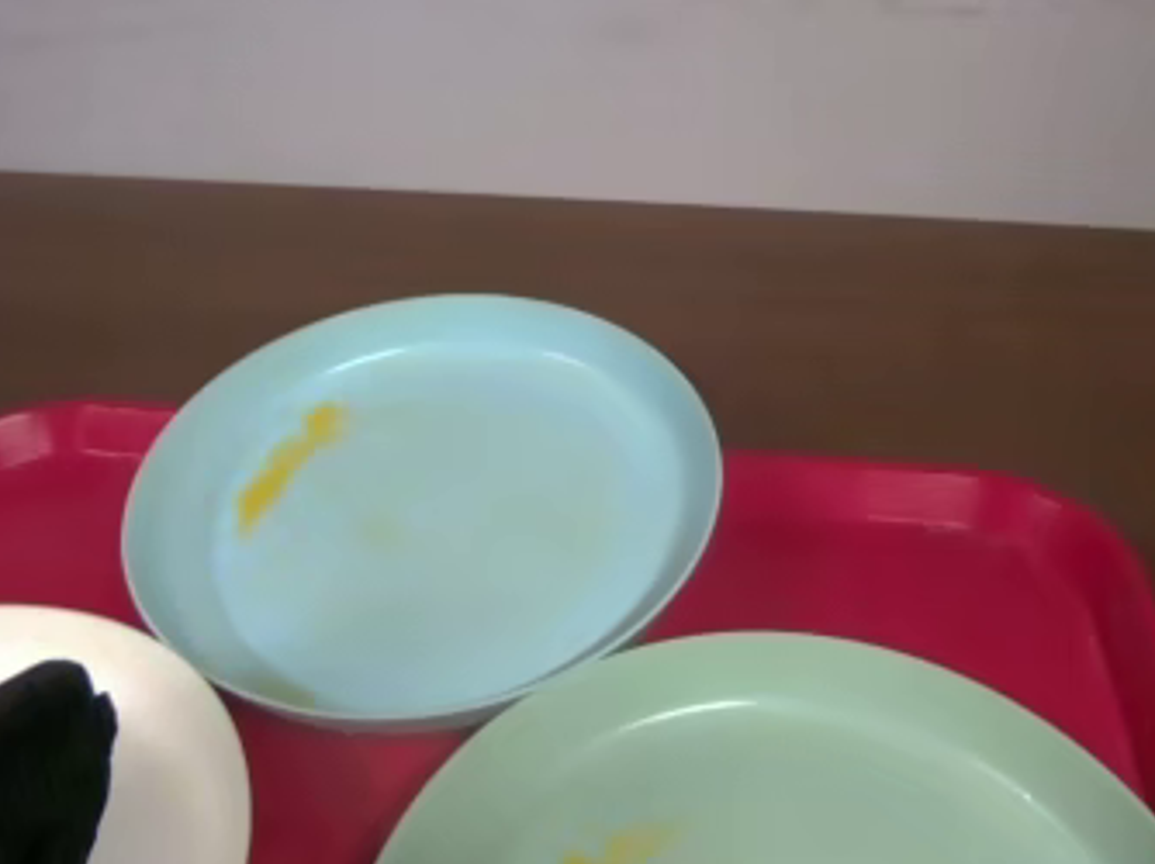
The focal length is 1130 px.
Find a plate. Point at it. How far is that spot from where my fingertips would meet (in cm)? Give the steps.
Where the fingertips would meet: at (634, 725), depth ~ 9.5 cm
Plate: at (752, 786), depth ~ 28.2 cm
Ahead = object depth - fingertip depth = 28.2 - 9.5 = 18.7 cm
Right of the fingertips ~ 2.9 cm
Down from the fingertips ~ 8.4 cm
Straight-line distance = sqrt(ahead**2 + right**2 + down**2) = sqrt(18.7**2 + 2.9**2 + 8.4**2) = 20.7 cm
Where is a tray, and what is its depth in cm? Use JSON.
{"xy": [949, 565], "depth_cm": 36.3}
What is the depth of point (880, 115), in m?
0.58
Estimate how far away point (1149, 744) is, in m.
0.29
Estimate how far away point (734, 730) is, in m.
0.29
